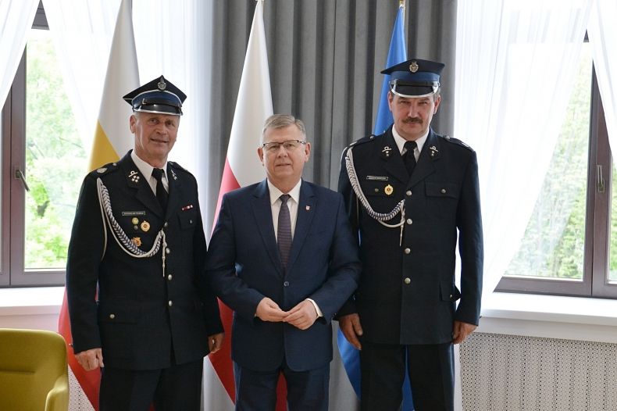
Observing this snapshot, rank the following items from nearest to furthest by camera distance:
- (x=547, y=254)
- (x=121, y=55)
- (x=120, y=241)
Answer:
(x=120, y=241) → (x=121, y=55) → (x=547, y=254)

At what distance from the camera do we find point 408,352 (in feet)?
7.55

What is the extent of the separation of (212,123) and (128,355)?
1.44 meters

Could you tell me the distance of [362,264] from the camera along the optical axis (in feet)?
7.61

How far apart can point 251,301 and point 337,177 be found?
1.24 meters

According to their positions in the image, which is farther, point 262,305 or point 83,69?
point 83,69

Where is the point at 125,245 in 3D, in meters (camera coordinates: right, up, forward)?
(-0.60, -0.13, 2.08)

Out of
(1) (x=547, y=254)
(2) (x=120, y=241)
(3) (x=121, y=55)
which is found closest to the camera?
(2) (x=120, y=241)

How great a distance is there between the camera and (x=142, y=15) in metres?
3.10

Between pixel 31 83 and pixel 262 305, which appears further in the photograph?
pixel 31 83

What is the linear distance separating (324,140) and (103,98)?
42.0 inches

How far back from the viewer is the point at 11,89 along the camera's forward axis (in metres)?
3.26

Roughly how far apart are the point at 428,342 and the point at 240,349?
659 mm

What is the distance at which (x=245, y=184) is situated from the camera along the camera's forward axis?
286 cm

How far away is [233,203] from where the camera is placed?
2.25 m

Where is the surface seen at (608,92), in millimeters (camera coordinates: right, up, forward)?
(1371, 517, 2908)

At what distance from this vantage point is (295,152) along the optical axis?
7.20 ft

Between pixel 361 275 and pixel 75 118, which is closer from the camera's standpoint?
pixel 361 275

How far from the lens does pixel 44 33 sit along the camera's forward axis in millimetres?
3342

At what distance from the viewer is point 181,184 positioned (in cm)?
225

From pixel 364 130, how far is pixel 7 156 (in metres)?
1.83

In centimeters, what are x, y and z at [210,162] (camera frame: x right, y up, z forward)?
(-49, 21, 319)

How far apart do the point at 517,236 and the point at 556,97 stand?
668 millimetres
